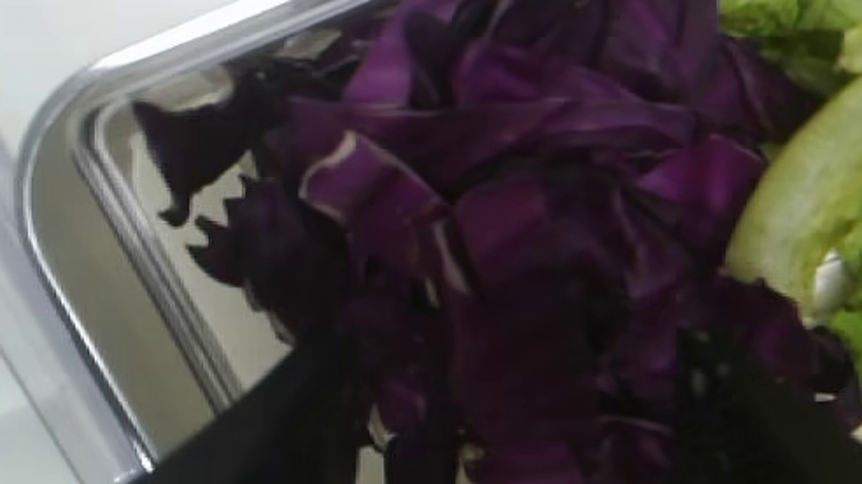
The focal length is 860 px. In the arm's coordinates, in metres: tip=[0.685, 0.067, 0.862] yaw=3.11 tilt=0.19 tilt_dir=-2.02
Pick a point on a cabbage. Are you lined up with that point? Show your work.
Cabbage: at (526, 200)
Spot straight below the gripper: (503, 328)
Offset right in the picture ≈ 0.003 m
Offset up in the picture ≈ 0.023 m
Picture right, in the arm's axes = (cos(yaw), sin(yaw)) = (cos(3.11), sin(3.11)) = (-1.000, 0.032)
Picture up, in the arm's axes = (-sin(yaw), cos(yaw)) = (-0.032, -1.000)
Move = offset right × picture right + offset up × picture up = 0.003 × (-1.000, 0.032) + 0.023 × (-0.032, -1.000) = (-0.004, -0.023) m
New position = tip + move = (0.685, 0.067) + (-0.004, -0.023) = (0.681, 0.044) m
Length of the move = √((-0.004)² + (-0.023)²) = 0.023 m
Lined up (within 0.02 m)? 0.023 ≥ 0.02, so no
